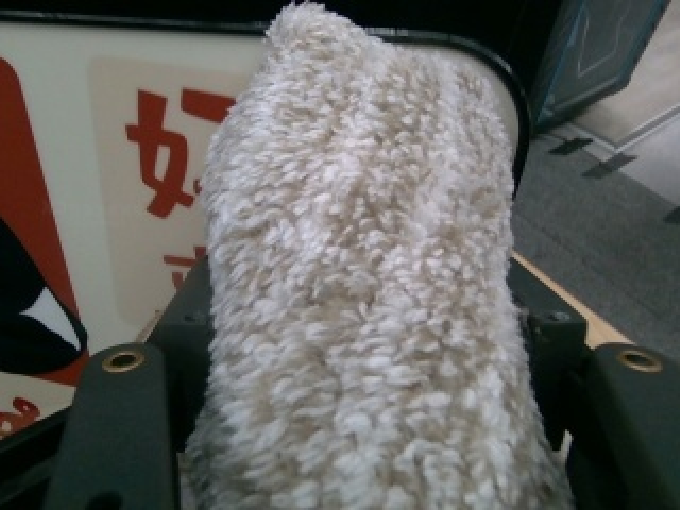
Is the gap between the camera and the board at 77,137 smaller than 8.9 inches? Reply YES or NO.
YES

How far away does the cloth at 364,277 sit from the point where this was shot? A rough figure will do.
3 inches

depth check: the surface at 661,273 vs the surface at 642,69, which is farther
the surface at 642,69

